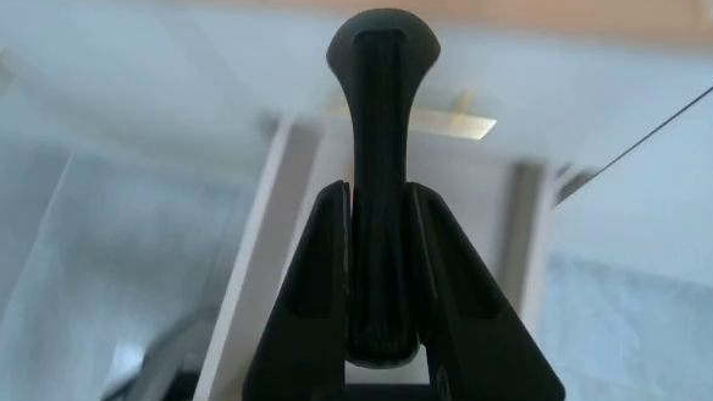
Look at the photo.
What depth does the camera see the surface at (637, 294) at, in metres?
0.847 m
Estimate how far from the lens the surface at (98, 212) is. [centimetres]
112.9 cm
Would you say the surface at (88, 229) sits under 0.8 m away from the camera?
No
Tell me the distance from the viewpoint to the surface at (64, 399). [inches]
41.0 in
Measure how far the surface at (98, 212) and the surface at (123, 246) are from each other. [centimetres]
13.9 cm
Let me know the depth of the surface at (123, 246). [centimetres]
109.3 cm
